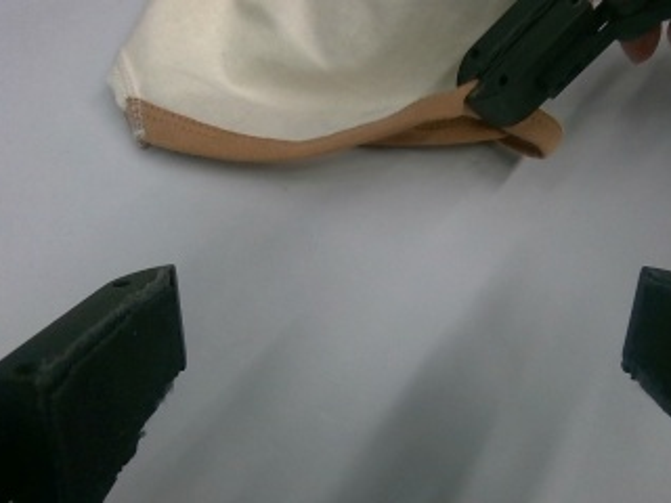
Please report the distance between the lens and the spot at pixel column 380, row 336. 134 mm.
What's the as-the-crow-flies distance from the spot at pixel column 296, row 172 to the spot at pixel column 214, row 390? 77 mm.
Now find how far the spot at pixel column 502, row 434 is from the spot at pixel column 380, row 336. 43 mm.
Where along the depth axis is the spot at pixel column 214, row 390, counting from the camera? 121 mm.
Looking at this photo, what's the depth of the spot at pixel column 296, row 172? 159 mm.
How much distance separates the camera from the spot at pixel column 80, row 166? 150 mm.
